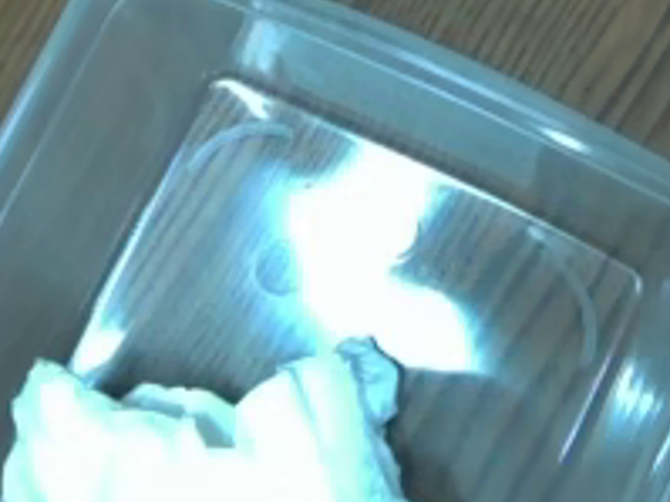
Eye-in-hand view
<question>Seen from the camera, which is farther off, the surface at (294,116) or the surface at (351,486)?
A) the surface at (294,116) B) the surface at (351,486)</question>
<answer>A) the surface at (294,116)</answer>
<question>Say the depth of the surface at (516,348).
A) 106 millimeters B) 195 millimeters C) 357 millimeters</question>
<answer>C) 357 millimeters</answer>
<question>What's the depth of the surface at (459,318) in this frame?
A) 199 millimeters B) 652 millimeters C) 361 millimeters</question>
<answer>C) 361 millimeters</answer>
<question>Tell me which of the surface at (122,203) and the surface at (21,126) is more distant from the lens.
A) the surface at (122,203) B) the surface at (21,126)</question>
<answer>A) the surface at (122,203)</answer>
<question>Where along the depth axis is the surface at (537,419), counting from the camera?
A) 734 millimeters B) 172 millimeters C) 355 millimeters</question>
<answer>C) 355 millimeters</answer>
